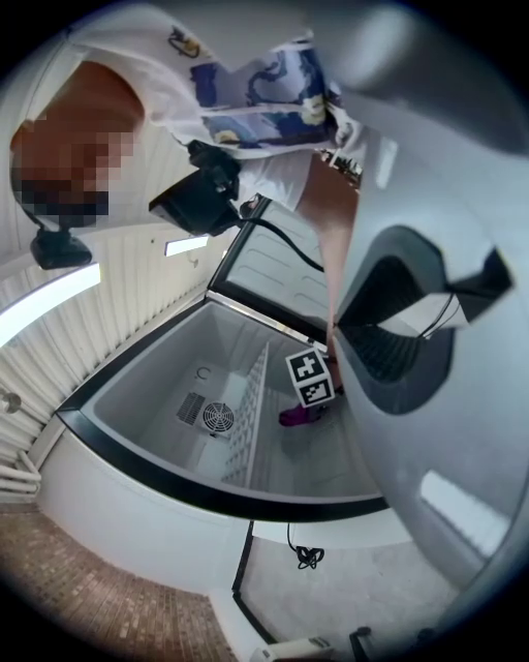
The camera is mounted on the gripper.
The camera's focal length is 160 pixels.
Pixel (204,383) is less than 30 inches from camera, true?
yes
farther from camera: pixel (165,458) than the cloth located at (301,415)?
no
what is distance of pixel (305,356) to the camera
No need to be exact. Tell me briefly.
Looking through the camera, pixel (305,356) is about 11 inches away.
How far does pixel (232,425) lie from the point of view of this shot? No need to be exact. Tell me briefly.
The camera is separated from pixel (232,425) by 13 inches.
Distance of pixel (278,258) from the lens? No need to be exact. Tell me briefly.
The estimated depth of pixel (278,258) from the camera is 16 inches.
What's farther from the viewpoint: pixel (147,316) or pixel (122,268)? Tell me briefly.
Between pixel (147,316) and pixel (122,268), the one lying at greater depth is pixel (147,316).
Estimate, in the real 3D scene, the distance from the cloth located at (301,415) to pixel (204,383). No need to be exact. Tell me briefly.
The 3D distance between the cloth located at (301,415) and pixel (204,383) comes to 10 inches.
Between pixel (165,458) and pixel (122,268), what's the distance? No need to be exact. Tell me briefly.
Straight-line distance, pixel (165,458) to pixel (122,268): 86 inches.
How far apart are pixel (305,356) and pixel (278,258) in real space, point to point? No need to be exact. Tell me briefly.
Going straight from pixel (305,356) to pixel (278,258) covers 11 inches.
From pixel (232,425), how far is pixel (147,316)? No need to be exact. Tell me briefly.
The direct distance between pixel (232,425) and pixel (147,316) works out to 114 inches.
